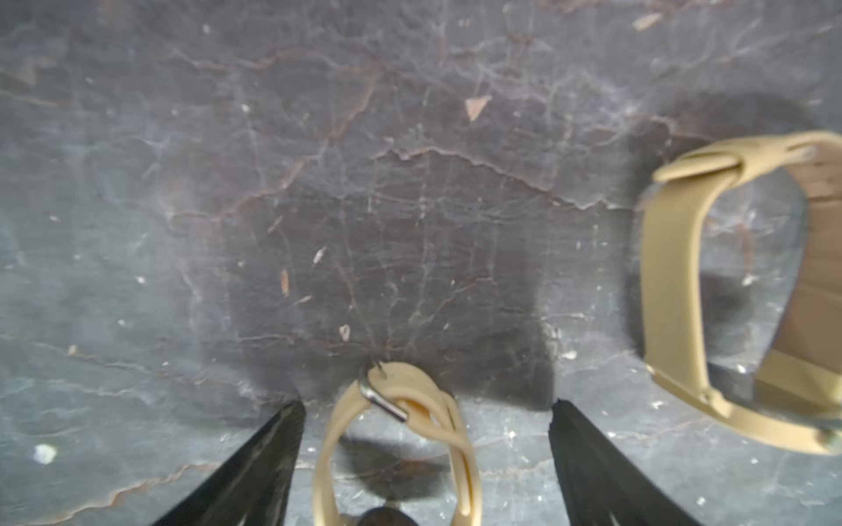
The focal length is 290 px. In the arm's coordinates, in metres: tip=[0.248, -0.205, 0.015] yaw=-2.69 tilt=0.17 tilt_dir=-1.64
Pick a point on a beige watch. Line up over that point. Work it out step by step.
Beige watch: pixel (330, 437)
Going straight down, the gripper lands at: (424, 410)
Error right in the image ~ -0.028 m
Error up in the image ~ 0.006 m (as if seen from straight overhead; perspective puts the point's pixel below the landing spot)
Image right, in the arm's axes = (cos(yaw), sin(yaw)) = (cos(-2.69), sin(-2.69)) = (-0.900, -0.436)
Image up, in the arm's axes = (-sin(yaw), cos(yaw)) = (0.436, -0.900)
Move = error right * image right + error up * image up = -0.028 * (-0.900, -0.436) + 0.006 * (0.436, -0.900) = (0.028, 0.007) m
New position = tip + move = (0.248, -0.205) + (0.028, 0.007) = (0.276, -0.198) m
Distance to move = sqrt(0.028**2 + 0.007**2) = 0.029 m
Lined up already (within 0.02 m)? 0.029 >= 0.02, so no
